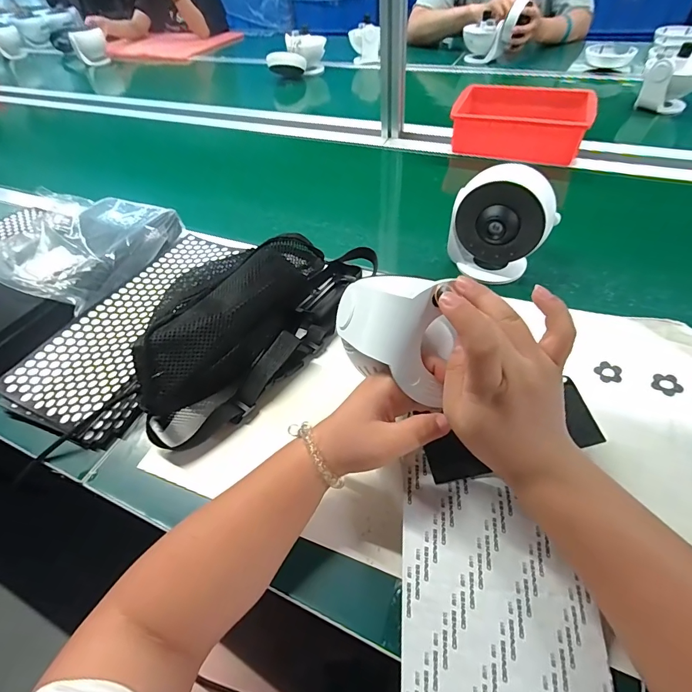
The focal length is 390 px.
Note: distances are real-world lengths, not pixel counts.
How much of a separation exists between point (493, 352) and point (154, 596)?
0.878 ft

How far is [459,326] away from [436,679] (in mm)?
237

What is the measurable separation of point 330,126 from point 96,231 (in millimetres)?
619

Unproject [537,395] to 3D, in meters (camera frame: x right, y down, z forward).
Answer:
(0.113, 0.029, 0.231)

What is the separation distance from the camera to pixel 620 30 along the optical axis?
1460 millimetres

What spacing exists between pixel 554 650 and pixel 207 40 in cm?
208.0

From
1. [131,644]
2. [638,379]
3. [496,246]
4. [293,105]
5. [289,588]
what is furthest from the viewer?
[293,105]

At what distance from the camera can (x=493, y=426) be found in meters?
0.237

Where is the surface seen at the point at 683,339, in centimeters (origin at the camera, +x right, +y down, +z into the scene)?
(36.8, -0.7, 42.8)

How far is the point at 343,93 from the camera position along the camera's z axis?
1330 millimetres

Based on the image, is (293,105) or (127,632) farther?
(293,105)

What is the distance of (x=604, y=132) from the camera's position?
3.610 feet

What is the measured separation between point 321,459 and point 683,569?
225 mm

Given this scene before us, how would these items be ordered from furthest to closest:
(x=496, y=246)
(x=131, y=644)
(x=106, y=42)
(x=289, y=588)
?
(x=106, y=42) > (x=496, y=246) > (x=289, y=588) > (x=131, y=644)

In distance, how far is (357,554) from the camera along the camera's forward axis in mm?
318

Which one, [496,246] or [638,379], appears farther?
[496,246]

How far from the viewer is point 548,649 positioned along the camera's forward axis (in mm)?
257

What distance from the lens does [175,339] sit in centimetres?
38.0

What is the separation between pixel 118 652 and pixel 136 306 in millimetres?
395

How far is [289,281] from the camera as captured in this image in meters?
0.497

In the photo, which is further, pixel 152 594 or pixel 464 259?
pixel 464 259

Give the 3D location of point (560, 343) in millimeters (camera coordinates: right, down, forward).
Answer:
(130, -1, 239)

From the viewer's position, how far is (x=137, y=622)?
253 millimetres
